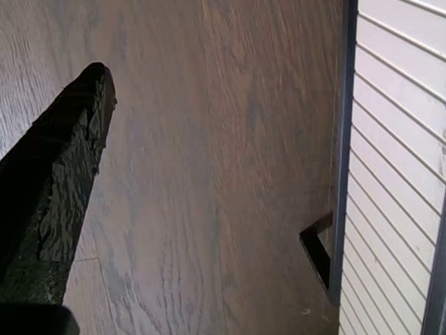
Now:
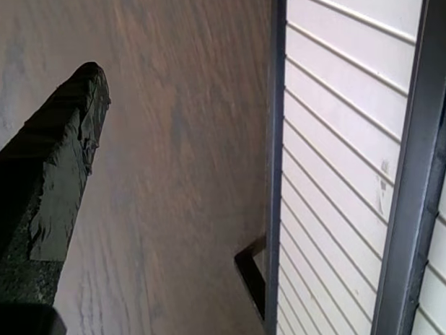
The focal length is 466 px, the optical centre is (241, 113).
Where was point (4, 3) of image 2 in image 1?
[111, 0]
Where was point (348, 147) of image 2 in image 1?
[413, 119]
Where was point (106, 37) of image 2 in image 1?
[194, 28]
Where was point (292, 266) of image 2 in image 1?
[358, 233]
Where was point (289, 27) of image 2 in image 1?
[360, 16]
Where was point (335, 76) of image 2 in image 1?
[403, 58]
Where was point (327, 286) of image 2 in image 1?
[391, 247]
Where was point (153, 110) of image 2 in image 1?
[231, 95]
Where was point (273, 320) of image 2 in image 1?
[338, 288]
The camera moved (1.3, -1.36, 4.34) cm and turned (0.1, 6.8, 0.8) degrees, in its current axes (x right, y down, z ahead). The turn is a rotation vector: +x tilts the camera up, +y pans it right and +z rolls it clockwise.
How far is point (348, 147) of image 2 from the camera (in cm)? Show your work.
Same point in image 1: (413, 119)
Lens distortion: small
Without the rotation = (413, 119) rotated by (-0.1, -6.8, -0.8) degrees = (353, 118)
Disparity in y = 118 − 147 = -29 px
Pixels from centre = 118 − 113 = 5 px
Depth = (focal length × move down − pixels from centre × move ahead) / disparity = (466 × (-1.36) − 5 × 4.34) / (-29) = (-633.76 − 21.7) / (-29) = -655.46 / (-29) = 22.6 cm
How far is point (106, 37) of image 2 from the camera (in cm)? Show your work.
Same point in image 1: (194, 28)
Lens distortion: small
Without the rotation = (194, 28) rotated by (-0.1, -6.8, -0.8) degrees = (136, 28)
Disparity in x = 136 − 106 = 30 px
Pixels from centre = 136 − 241 = -105 px
Depth = (focal length × move right − pixels from centre × move ahead) / disparity = (466 × 1.3 − (-105) × 4.34) / 30 = (605.8 − (-455.7)) / 30 = 1061.5 / 30 = 35.4 cm
